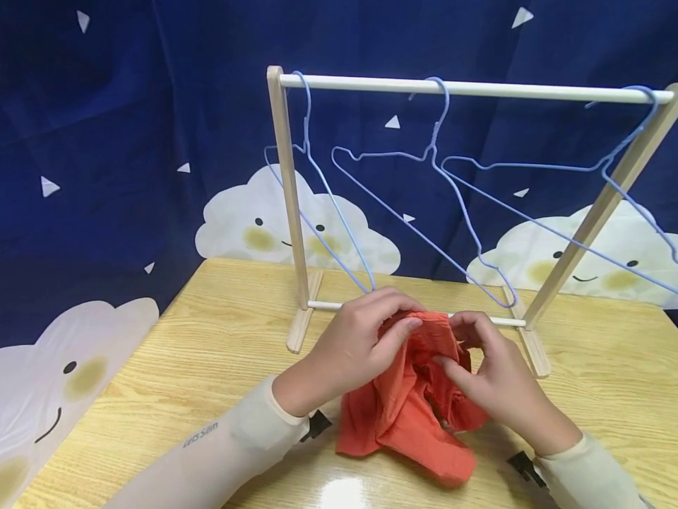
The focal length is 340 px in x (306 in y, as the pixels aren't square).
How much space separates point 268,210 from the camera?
0.704 metres

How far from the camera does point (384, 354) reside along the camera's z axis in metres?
0.342

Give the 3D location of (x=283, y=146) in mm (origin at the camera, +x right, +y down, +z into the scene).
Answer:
(-70, -150, 424)

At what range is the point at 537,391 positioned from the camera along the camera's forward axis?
0.369m

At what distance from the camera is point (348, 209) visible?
0.660 meters

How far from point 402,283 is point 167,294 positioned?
479 mm

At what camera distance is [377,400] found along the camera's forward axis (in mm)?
476

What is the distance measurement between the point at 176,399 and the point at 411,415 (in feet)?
1.162

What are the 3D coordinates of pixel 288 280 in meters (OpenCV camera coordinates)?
(-0.112, 0.063, 0.748)

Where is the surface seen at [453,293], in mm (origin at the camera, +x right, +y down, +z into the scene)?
(244, 91, 716)

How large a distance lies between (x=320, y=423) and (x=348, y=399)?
0.364 feet

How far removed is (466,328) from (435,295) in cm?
29.7

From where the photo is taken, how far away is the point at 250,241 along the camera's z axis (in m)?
0.748

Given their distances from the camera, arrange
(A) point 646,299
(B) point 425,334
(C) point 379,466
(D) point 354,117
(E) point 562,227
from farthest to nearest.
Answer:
(A) point 646,299
(E) point 562,227
(D) point 354,117
(C) point 379,466
(B) point 425,334

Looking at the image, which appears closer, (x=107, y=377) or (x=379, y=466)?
(x=379, y=466)

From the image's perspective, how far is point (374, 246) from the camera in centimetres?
71.0

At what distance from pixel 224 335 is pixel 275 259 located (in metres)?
0.229

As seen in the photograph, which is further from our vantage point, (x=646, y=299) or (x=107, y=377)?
(x=646, y=299)

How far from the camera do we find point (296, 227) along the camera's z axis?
1.723 feet

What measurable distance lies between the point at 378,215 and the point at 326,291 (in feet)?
0.682

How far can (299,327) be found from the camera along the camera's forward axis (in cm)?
61.8

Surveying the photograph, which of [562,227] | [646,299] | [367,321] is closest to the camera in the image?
[367,321]

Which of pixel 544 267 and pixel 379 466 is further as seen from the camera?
pixel 544 267
